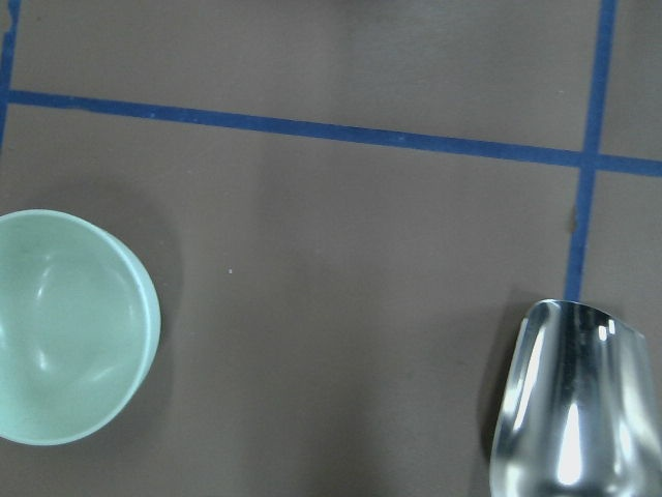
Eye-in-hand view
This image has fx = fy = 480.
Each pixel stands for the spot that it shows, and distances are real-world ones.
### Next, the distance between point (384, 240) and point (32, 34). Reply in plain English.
The distance from point (384, 240) to point (32, 34) is 28.8 cm.

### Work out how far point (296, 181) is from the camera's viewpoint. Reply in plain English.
The range from the camera to point (296, 181) is 32.0 cm.

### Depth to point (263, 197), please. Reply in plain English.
Point (263, 197) is at a depth of 32.2 cm.

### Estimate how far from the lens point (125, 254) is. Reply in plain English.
In this image, the depth of point (125, 254) is roughly 30.2 cm.

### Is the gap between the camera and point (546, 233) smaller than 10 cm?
no

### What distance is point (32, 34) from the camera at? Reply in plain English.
The depth of point (32, 34) is 33.7 cm.

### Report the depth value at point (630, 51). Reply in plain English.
The distance between the lens and point (630, 51) is 30.2 cm.

